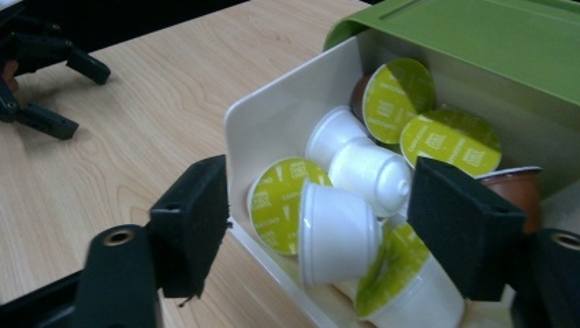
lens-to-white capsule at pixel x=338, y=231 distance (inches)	4.8
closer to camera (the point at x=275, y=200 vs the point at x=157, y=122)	point at x=275, y=200
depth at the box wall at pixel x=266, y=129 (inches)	6.5
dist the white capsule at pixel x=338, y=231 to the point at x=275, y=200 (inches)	1.7
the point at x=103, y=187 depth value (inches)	9.6
